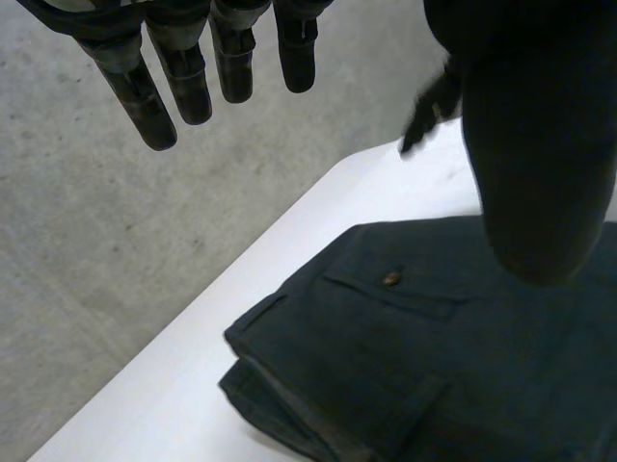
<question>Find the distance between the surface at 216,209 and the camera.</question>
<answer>That's 71.9 cm.</answer>
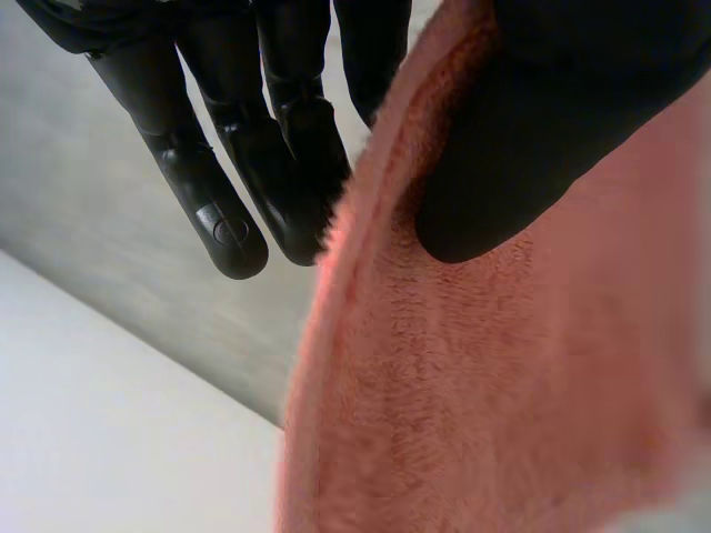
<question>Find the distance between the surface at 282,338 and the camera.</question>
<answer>That's 65.2 cm.</answer>
